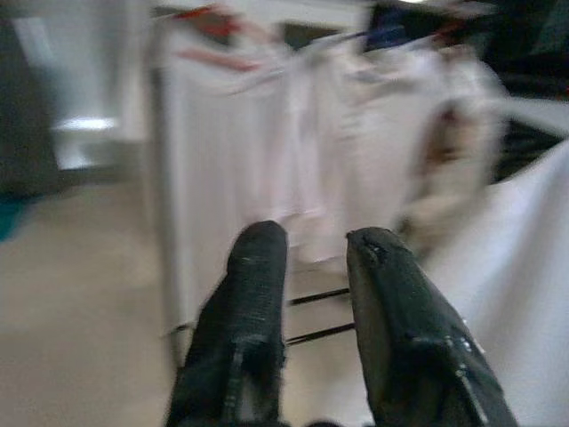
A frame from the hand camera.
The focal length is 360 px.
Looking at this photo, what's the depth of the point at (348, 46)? about 0.795 m
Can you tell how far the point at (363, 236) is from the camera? about 0.085 m
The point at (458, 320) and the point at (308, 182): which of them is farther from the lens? the point at (308, 182)
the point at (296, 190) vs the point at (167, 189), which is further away the point at (167, 189)
